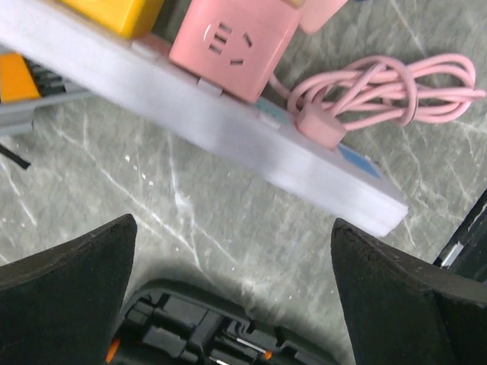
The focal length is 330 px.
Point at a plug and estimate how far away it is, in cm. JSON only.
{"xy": [317, 125], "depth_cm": 22.5}
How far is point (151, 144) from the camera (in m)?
0.287
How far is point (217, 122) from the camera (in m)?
0.188
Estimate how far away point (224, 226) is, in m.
0.311
